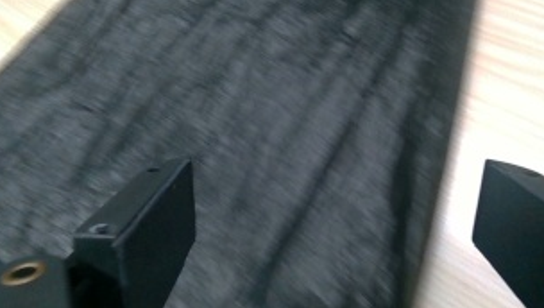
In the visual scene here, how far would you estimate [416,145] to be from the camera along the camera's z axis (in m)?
0.168

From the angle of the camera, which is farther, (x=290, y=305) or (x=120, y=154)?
(x=120, y=154)

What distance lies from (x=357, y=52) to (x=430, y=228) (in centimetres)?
9.4

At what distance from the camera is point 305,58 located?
0.199m

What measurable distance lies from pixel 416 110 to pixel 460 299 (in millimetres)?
83

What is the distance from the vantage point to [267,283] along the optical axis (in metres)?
0.150

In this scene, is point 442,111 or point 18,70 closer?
point 442,111

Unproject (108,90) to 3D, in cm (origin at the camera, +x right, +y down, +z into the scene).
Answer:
(-8.3, -3.3, 20.4)

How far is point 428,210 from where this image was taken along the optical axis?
15.5 centimetres

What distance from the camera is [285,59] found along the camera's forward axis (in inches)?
7.88

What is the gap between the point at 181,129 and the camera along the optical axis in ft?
0.612

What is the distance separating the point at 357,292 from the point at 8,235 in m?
0.145

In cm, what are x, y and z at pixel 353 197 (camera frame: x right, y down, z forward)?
(3.4, 1.8, 16.0)

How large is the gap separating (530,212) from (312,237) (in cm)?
9.0

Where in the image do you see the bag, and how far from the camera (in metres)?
[258, 115], 0.185 metres

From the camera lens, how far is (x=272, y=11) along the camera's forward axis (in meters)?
0.217

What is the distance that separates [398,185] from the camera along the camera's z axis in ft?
0.526
